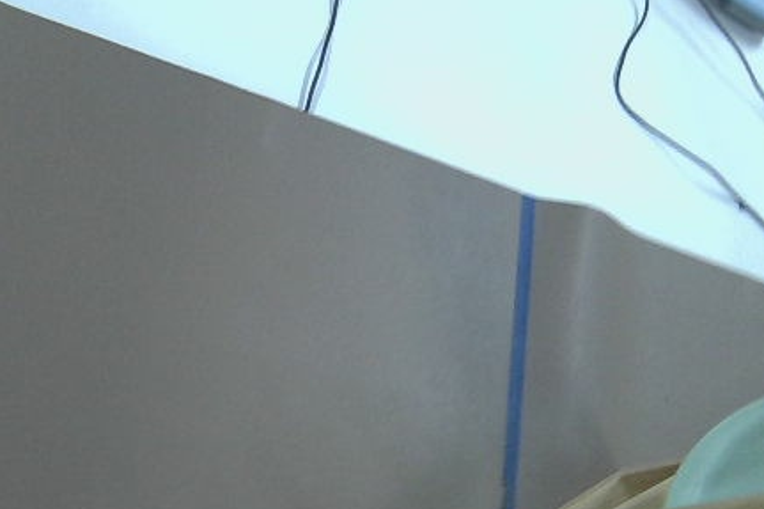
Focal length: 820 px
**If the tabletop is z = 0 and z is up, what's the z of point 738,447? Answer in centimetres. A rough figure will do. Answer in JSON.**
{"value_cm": 14}

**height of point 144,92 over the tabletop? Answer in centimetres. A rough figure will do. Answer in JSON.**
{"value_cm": 0}

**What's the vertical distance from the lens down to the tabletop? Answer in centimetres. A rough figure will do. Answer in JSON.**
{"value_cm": 43}

